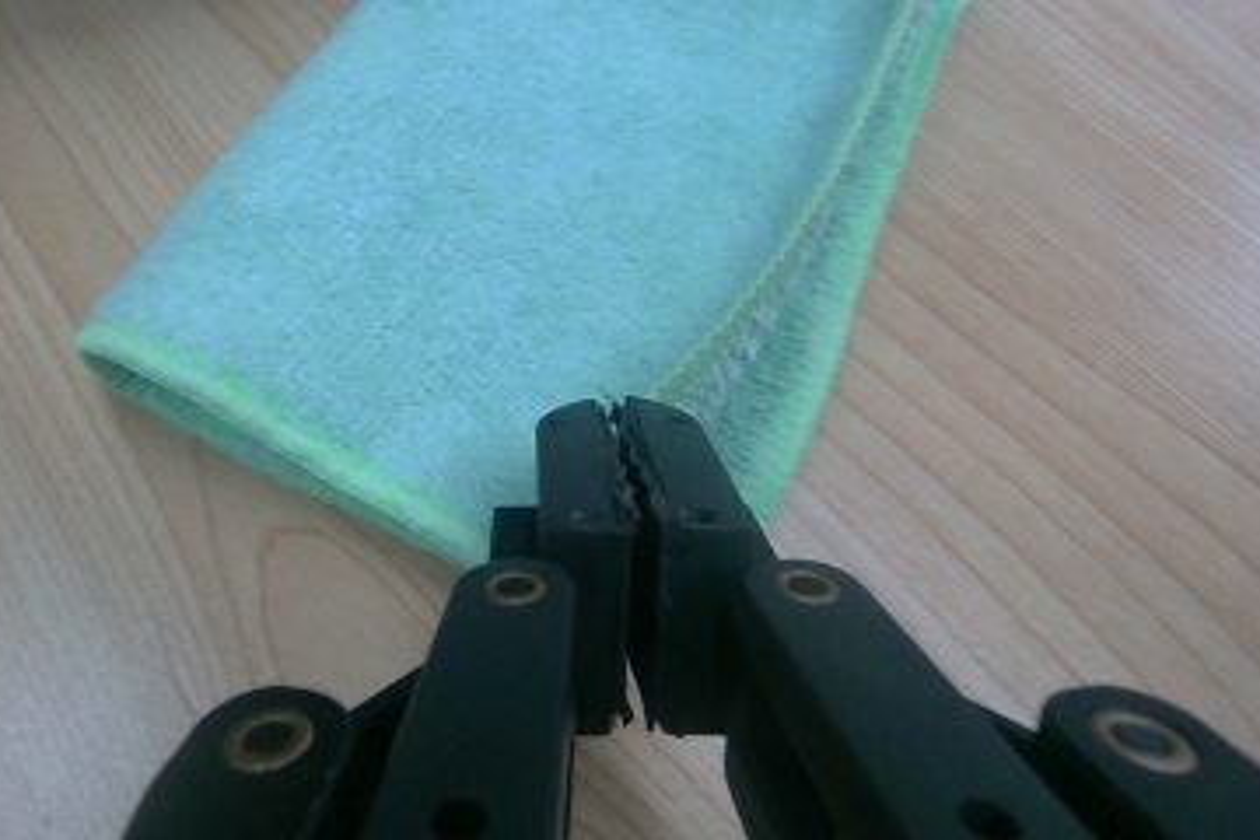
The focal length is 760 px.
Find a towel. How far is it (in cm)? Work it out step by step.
Position in the image: (537, 211)
Edges: (120, 281), (859, 281)
Span in the image = 859 - 120 = 739 px
Physical span ≈ 13.7 cm
Depth = focal length · physical span / span in the image = 760 · 13.7 / 739 = 14.1 cm
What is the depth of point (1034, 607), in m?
0.123
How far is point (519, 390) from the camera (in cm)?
12.7
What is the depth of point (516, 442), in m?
0.120
